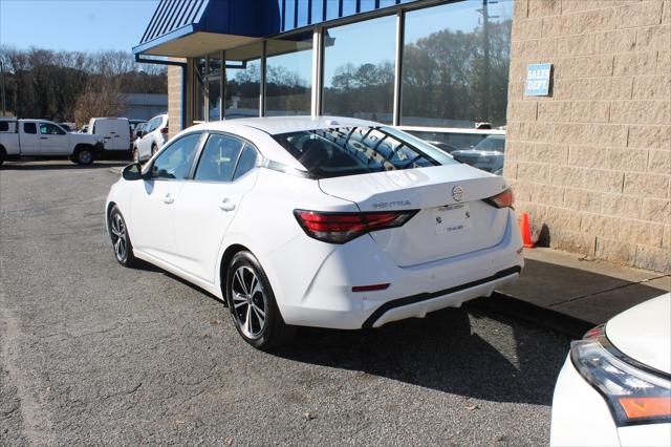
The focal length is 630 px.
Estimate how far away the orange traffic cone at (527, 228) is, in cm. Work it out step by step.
Edge pixels: (522, 213), (529, 248)
Actual size: about 38.9 cm
Size in pixels = sqrt((529 - 522)^2 + (248 - 213)^2) = 36 px
Depth = focal length * actual size / size in pixels = 630 * 38.9 / 36 = 680.8 cm
